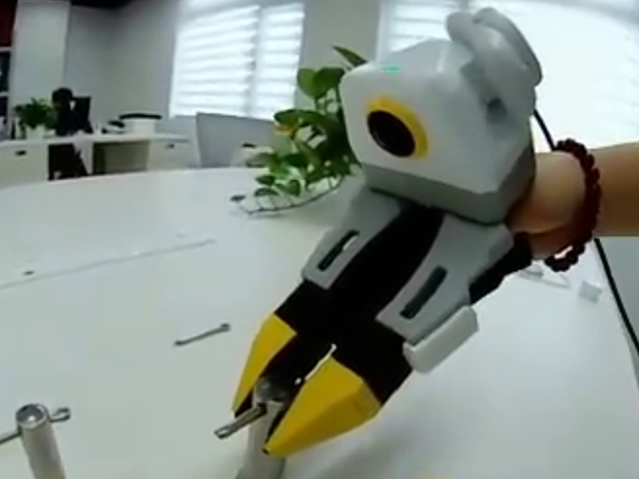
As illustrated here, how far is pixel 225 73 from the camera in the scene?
143.47 inches

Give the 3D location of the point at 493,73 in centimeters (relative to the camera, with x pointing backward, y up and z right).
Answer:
(-13.4, 6.2, 6.5)

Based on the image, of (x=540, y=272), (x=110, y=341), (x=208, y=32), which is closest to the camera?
(x=110, y=341)

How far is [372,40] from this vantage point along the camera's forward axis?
2.69 meters

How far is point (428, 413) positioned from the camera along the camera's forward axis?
267 millimetres

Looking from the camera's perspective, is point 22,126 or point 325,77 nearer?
point 325,77

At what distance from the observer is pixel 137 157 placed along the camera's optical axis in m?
3.09

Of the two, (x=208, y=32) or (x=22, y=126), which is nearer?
(x=22, y=126)

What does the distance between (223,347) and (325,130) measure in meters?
0.57

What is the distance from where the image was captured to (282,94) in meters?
3.28

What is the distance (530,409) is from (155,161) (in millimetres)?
3220

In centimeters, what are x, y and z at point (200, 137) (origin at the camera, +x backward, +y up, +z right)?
(-163.4, 43.2, -47.2)

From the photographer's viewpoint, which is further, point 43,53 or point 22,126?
point 43,53

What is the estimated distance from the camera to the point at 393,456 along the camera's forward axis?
8.65 inches

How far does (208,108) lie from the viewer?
3843 millimetres

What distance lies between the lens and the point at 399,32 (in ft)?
8.46

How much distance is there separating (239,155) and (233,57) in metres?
2.34

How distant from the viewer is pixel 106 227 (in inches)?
21.42

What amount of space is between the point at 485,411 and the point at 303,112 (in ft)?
2.11

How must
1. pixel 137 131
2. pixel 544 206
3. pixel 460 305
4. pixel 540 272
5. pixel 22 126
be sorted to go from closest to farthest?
pixel 460 305 < pixel 544 206 < pixel 540 272 < pixel 22 126 < pixel 137 131

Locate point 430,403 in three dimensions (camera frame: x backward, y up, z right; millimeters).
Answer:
(-280, -115, 86)

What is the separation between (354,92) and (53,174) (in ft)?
12.44

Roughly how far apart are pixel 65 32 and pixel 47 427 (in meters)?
5.80
